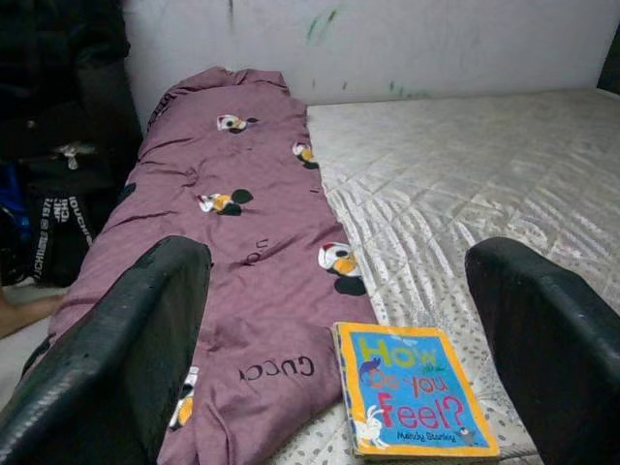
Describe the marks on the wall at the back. green streaks and smudges
What depth does the camera see pixel x=71, y=297 at? Reply in plain English. Depth: 61.7 cm.
Please estimate how far pixel x=437, y=314 lies from pixel x=77, y=141. Reply in plain English. Looks like 104.3 cm.
Straight-line distance, the small colourful book at x=412, y=399 to pixel x=209, y=139? Reply in plain English. It's about 87.9 cm.
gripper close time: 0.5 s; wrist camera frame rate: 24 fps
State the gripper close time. 0.5 s
Which sits further from the lens, pixel x=437, y=314 or pixel x=185, y=149? Reply in plain English. Pixel x=185, y=149 is the farther one.
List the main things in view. a book, a mattress, printed fabric bedding, a dark bag, a wall, gripper fingers
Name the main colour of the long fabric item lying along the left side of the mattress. dusty purple-pink
